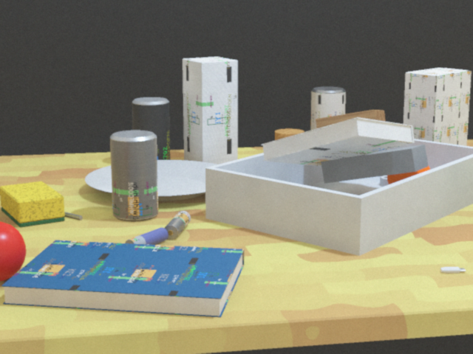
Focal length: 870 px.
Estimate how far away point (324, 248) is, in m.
1.120
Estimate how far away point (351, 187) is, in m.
1.417
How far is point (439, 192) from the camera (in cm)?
123.8
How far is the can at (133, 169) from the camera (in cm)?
123.3
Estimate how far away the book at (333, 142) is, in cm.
124.9
